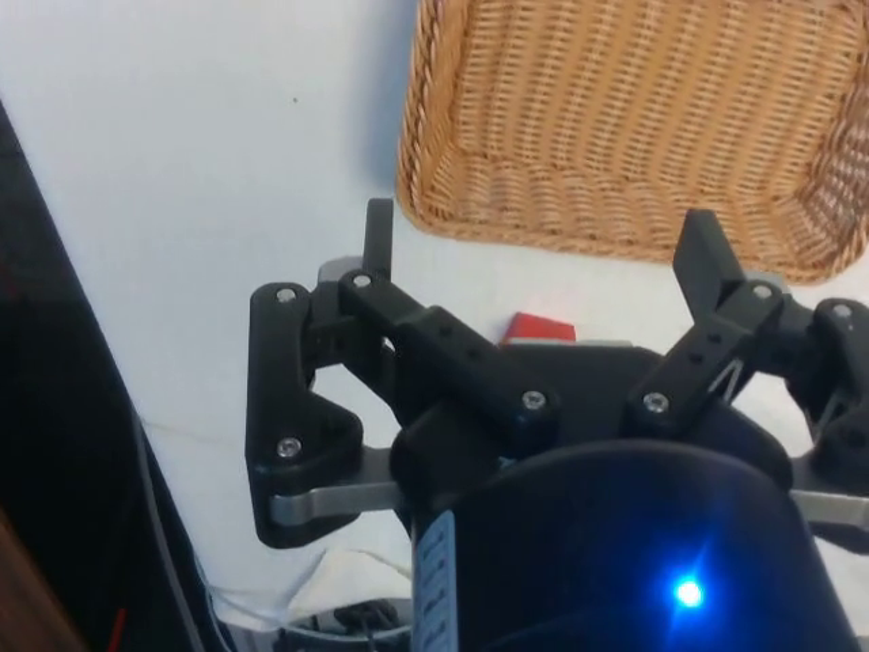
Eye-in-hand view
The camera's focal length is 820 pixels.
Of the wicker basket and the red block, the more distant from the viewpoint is the red block.
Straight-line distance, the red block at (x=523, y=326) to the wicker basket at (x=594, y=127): 16.6 cm.
